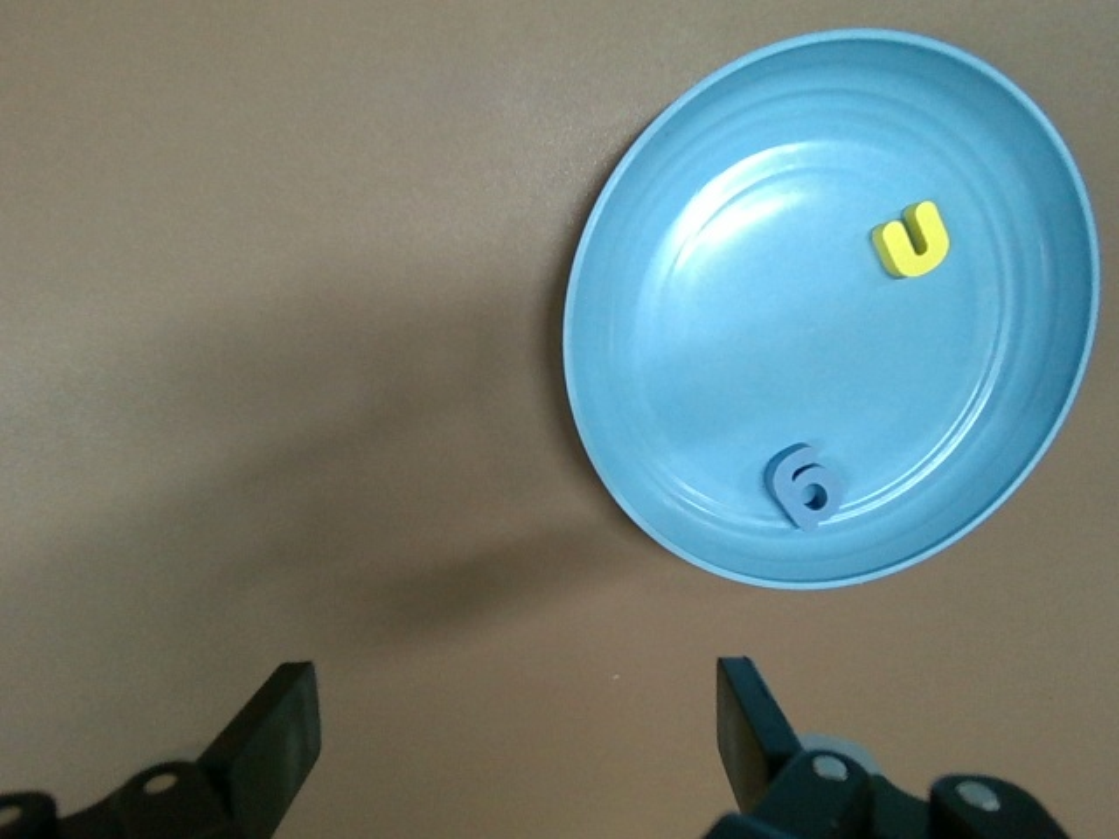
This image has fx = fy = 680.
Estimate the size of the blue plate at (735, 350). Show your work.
Real span ≈ 19.5 cm
Edges: (627, 513), (1035, 105)
Span in pixels = √((1035 − 627)² + (513 − 105)²) = 577 px
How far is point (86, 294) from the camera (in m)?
0.235
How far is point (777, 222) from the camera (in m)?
0.250
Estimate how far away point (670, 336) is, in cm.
25.4
